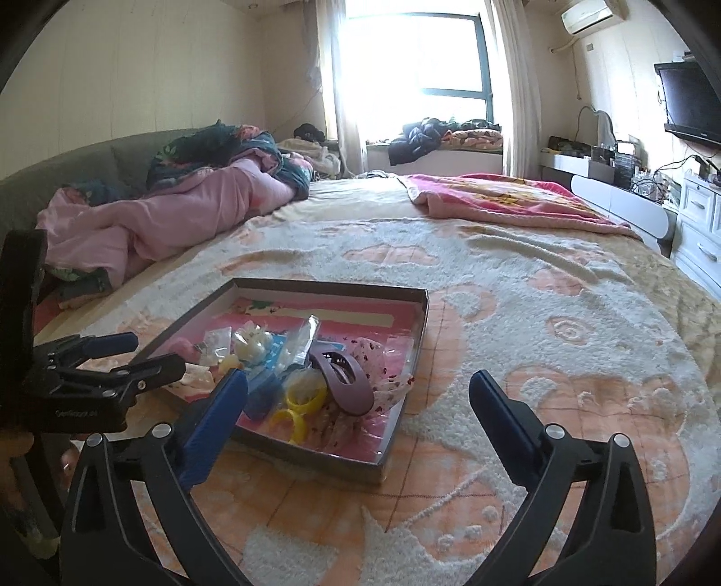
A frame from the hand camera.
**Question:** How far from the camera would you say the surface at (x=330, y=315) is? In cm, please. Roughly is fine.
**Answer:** ~36 cm.

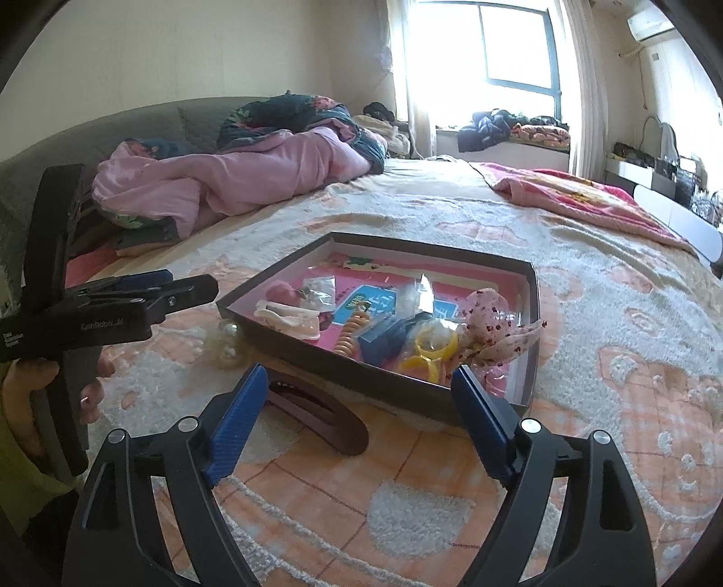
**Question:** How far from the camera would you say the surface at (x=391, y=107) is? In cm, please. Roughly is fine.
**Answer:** ~225 cm.

